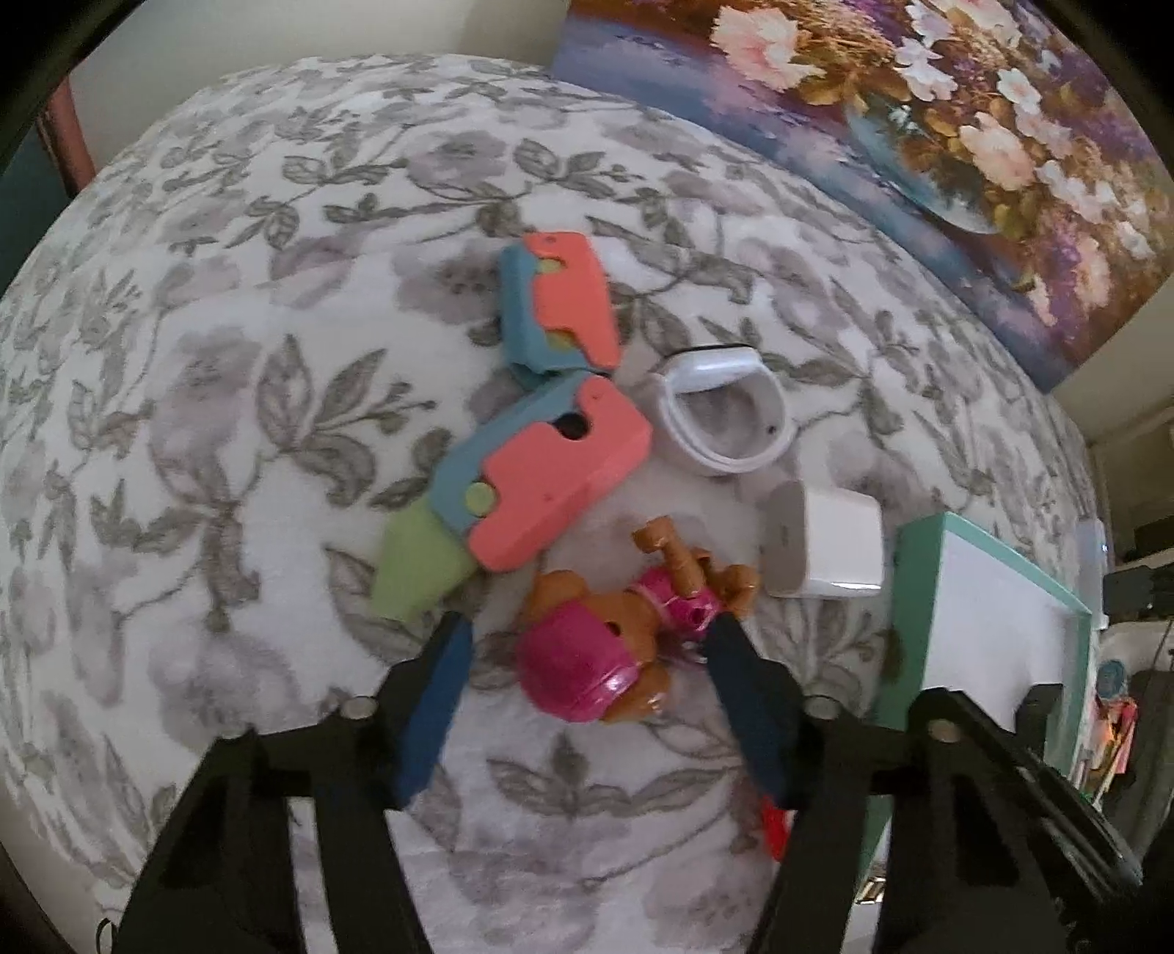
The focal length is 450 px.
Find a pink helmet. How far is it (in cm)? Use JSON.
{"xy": [610, 654], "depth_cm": 10.6}
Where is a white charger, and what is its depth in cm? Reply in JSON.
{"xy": [830, 540], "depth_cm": 14.1}
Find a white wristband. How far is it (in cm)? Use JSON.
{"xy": [723, 412], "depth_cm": 17.6}
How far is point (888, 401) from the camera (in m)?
0.20
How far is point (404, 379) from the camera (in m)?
0.15
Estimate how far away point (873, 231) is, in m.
0.26
